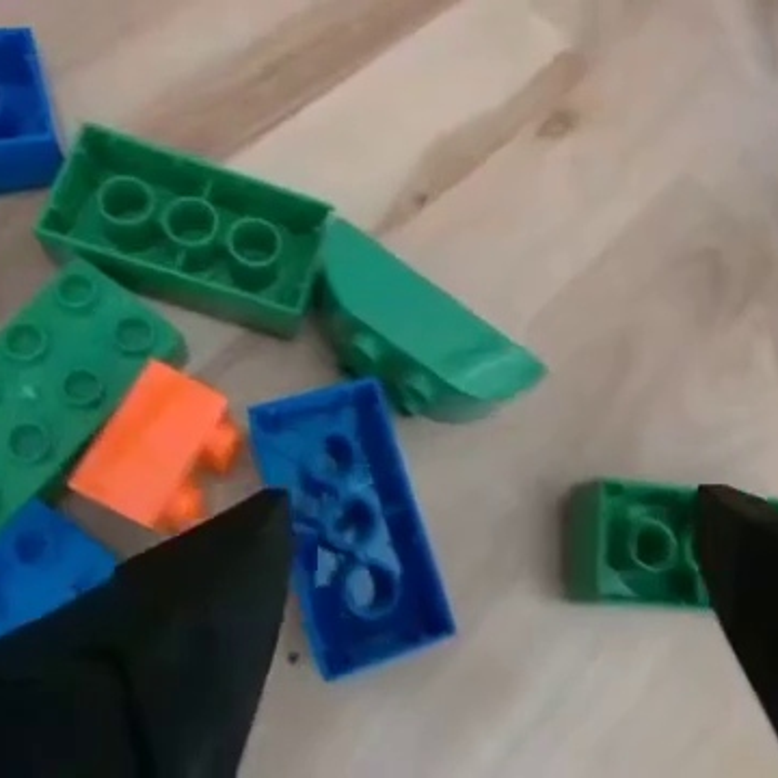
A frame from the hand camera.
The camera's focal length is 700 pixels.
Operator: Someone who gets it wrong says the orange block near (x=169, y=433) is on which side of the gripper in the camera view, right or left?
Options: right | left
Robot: right
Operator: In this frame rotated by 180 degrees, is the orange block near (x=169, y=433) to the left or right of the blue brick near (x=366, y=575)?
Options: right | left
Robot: right
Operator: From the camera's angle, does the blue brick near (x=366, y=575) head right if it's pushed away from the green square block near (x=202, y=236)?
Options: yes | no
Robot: yes
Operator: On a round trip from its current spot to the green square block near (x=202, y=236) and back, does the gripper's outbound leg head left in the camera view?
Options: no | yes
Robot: yes
